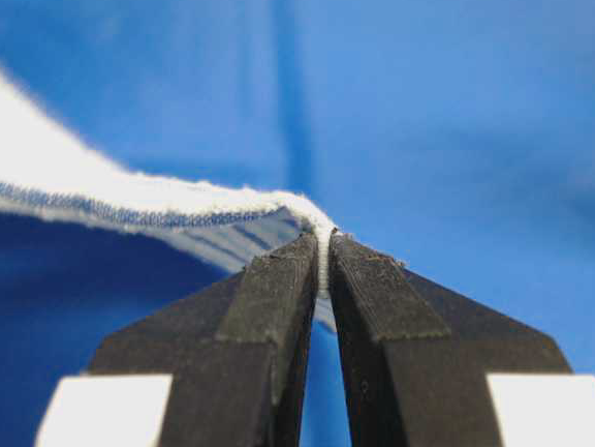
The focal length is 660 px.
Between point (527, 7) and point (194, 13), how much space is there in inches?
7.46

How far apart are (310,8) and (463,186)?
0.420 ft

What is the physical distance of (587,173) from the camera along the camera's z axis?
349 millimetres

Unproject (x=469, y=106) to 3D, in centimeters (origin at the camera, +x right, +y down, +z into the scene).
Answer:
(9.2, -6.3, 35.3)

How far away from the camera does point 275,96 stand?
343 millimetres

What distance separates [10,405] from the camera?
11.23 inches

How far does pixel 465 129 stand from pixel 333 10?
0.320 ft

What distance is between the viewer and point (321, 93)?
0.346 meters

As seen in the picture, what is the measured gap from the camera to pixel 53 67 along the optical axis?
33.6 centimetres

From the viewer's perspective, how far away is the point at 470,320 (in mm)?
90

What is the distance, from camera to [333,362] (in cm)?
30.4

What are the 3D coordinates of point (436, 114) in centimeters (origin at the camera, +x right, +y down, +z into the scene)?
(7.4, -5.8, 34.9)

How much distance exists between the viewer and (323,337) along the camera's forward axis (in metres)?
0.306

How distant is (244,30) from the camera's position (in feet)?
1.157

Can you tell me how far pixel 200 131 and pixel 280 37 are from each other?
0.229ft

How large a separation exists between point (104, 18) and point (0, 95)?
0.222ft

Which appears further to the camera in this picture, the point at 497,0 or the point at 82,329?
the point at 497,0

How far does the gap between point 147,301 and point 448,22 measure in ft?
0.734

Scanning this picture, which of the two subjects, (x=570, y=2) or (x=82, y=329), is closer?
(x=82, y=329)

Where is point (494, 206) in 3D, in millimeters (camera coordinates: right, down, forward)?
(101, -9, 337)
